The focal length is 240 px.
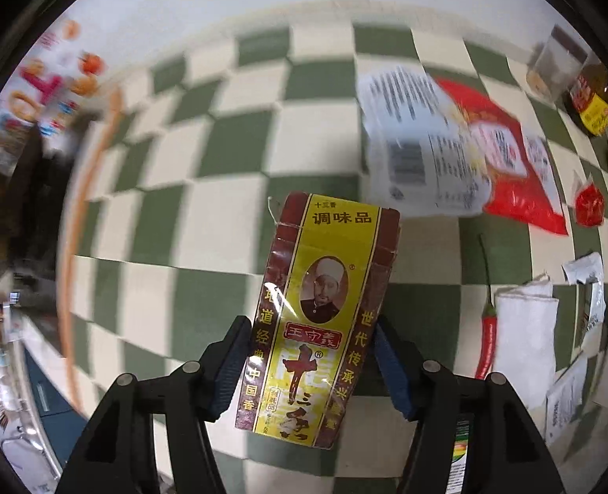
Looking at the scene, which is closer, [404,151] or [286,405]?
[286,405]

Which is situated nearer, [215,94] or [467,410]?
[467,410]

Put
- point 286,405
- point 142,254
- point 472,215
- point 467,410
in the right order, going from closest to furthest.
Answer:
point 467,410, point 286,405, point 472,215, point 142,254

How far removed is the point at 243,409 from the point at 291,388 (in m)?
0.033

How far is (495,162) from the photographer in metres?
0.140

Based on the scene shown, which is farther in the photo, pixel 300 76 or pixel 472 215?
pixel 300 76

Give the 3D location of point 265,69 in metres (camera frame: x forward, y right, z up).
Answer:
(0.213, -0.044, 0.199)

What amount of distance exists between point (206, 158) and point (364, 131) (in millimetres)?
141

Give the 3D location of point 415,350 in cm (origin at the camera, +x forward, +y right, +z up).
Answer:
(8.5, 4.6, -4.2)

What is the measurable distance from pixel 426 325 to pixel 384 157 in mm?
122

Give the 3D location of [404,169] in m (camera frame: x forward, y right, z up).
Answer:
(0.157, 0.072, 0.056)

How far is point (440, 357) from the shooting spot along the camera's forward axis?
0.126m

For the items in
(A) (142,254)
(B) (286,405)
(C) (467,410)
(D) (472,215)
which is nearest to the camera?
(C) (467,410)

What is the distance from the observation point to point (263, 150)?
18.8 cm

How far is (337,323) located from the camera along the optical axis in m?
0.106

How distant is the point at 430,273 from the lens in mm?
143

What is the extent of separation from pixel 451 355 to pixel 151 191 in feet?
0.974

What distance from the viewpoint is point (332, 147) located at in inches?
6.96

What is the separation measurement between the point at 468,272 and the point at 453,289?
17 mm

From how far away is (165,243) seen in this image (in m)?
0.189

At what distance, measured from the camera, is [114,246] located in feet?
0.671

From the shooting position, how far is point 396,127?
165 mm

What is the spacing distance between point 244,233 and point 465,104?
0.229 metres
